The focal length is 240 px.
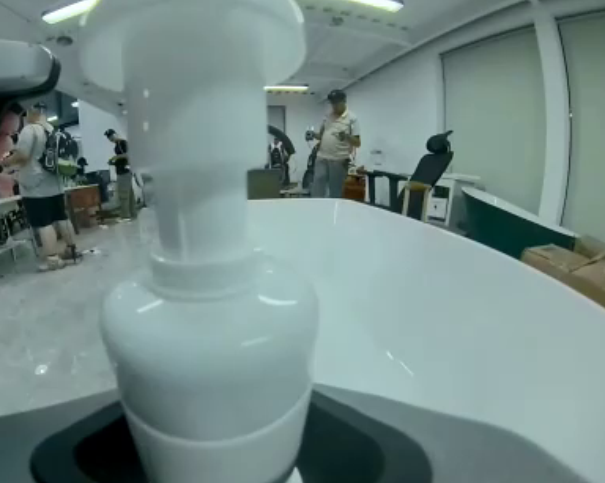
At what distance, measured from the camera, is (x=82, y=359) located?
73.0 cm

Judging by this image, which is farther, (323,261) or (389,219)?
(323,261)

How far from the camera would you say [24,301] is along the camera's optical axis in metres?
0.96

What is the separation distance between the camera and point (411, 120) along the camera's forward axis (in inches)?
147.54

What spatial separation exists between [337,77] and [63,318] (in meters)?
5.98

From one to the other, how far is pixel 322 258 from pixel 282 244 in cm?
23.8

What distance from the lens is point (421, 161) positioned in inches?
84.38

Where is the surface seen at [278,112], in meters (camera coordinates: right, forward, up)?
(-0.481, 5.944, 3.360)

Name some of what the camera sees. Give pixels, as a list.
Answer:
- pump bottle (207,328)

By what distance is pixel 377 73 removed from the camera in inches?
168.55

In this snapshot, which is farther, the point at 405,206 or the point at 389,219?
the point at 405,206

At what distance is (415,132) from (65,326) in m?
4.80

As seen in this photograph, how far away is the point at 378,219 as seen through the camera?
109.0 centimetres

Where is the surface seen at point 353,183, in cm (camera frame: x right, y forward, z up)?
(100.5, 477.2, 111.9)

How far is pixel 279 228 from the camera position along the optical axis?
134.3cm

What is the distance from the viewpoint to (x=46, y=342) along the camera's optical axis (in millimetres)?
728

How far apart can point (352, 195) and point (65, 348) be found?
480.0 cm
